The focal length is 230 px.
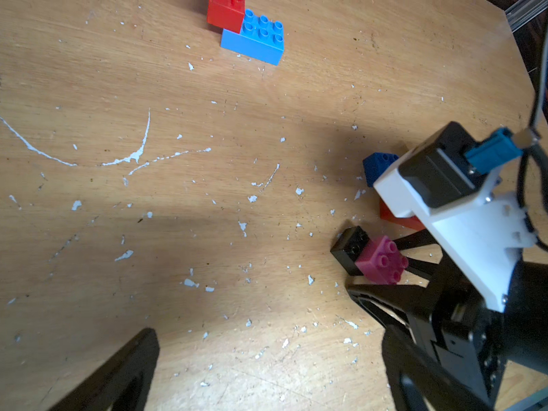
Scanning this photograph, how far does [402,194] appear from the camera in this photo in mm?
141

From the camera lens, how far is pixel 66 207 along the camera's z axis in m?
0.151

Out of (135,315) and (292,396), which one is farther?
(292,396)

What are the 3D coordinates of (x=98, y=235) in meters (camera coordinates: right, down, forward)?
(-0.123, 0.020, 0.155)

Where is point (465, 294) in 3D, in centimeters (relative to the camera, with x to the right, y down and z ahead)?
(12.0, 5.2, 14.9)

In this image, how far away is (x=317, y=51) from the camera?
11.40 inches

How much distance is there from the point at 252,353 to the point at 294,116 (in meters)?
0.213

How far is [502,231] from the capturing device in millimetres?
129

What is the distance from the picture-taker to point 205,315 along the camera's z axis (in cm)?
17.1

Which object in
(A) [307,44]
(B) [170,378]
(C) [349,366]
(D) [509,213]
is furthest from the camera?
(A) [307,44]

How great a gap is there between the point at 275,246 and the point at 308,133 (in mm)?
122

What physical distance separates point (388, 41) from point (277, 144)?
0.274m

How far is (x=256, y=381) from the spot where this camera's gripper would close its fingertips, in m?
0.109

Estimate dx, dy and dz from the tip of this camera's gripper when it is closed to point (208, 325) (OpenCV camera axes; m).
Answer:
(-0.045, 0.033, 0.075)

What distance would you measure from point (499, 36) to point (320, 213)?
0.676 meters

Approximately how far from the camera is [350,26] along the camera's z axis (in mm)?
328

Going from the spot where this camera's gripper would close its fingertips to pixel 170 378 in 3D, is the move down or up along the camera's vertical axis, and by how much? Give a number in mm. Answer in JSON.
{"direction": "down", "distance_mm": 59}

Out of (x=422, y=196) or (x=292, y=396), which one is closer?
(x=422, y=196)

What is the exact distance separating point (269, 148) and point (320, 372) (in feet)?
0.630

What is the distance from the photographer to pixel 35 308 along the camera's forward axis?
13.3cm

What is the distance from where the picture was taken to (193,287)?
17.2 centimetres

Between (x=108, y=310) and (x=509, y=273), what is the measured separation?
0.811 feet

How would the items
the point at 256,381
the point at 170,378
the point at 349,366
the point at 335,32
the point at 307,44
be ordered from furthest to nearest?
the point at 335,32 > the point at 307,44 > the point at 349,366 > the point at 256,381 > the point at 170,378

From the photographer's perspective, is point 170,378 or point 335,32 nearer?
point 170,378

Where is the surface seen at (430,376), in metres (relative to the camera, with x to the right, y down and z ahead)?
(0.046, 0.048, 0.070)

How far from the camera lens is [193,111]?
205mm

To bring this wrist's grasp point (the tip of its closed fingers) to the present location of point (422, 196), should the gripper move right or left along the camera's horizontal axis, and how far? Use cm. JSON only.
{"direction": "right", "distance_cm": 8.9}
